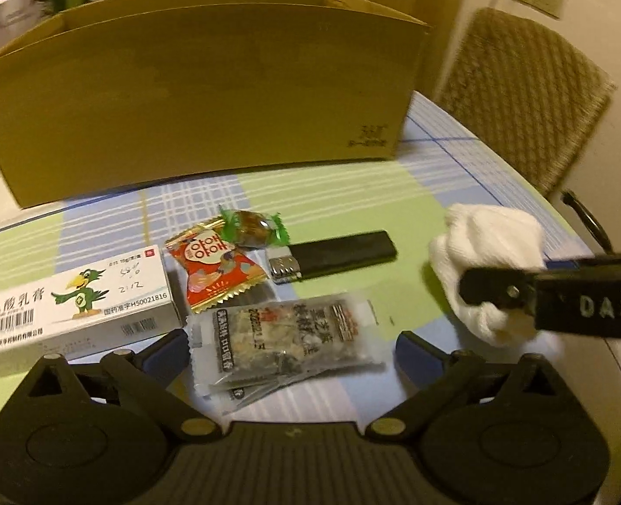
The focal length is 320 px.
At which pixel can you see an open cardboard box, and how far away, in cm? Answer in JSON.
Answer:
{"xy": [198, 110], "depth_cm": 19.0}

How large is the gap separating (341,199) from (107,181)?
0.587ft

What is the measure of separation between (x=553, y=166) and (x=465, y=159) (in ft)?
1.53

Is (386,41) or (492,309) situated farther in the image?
(386,41)

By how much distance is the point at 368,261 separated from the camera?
19.9 centimetres

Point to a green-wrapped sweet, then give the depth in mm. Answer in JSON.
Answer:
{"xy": [254, 229], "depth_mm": 189}

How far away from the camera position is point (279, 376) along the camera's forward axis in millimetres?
138

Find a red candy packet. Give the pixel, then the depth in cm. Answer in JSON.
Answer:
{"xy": [217, 271], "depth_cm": 16.2}

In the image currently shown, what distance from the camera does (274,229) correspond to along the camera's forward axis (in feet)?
0.64

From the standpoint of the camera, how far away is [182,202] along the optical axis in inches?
8.60

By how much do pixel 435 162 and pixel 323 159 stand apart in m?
0.12

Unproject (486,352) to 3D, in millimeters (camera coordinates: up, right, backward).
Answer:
(-60, 109, -171)

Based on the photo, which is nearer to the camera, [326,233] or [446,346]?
[446,346]

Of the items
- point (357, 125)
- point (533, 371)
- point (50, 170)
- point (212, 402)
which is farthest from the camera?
point (357, 125)

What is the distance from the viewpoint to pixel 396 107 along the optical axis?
239 millimetres

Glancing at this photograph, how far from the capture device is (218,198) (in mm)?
225

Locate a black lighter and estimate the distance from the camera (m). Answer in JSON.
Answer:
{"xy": [332, 255], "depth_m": 0.193}

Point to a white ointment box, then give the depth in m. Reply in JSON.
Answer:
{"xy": [76, 310], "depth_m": 0.125}

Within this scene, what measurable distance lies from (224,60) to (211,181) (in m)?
0.10

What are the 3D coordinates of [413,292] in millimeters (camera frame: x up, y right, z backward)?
(-25, 64, -194)

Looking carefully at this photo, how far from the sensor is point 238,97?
0.633 ft

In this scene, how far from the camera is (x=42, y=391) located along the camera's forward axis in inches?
2.41
